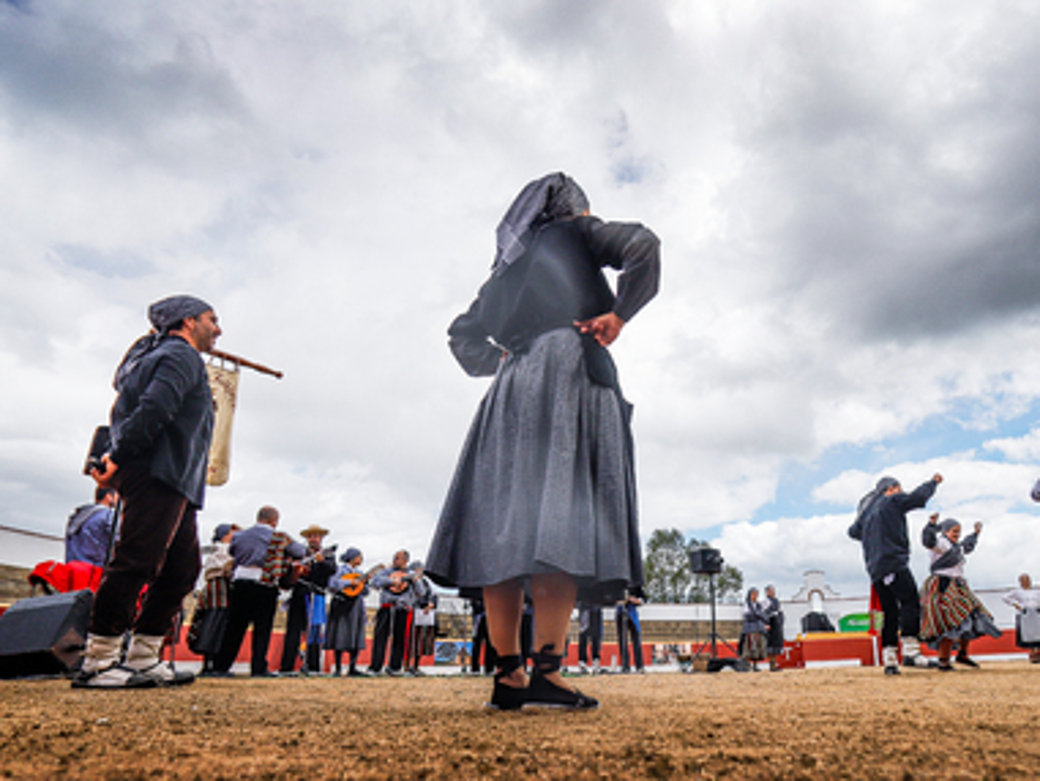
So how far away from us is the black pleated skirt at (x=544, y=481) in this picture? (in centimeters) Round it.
That's 222 centimeters.

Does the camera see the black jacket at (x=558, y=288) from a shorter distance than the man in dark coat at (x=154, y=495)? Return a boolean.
true

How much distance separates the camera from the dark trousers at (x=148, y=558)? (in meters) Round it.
Maybe 3.13 meters.

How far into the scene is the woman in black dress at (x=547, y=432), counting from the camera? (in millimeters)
Roughly 2307 millimeters.

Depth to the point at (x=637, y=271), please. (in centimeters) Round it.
It's 243 centimeters away.

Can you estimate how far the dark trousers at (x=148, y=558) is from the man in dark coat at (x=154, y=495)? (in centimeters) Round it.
About 26 centimeters.

